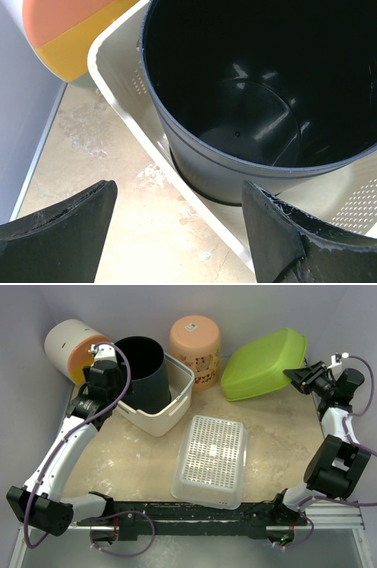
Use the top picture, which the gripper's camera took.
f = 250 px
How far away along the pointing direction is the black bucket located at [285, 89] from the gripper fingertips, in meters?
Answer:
0.267 meters.
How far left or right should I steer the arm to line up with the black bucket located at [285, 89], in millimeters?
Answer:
Right: 165 millimeters.
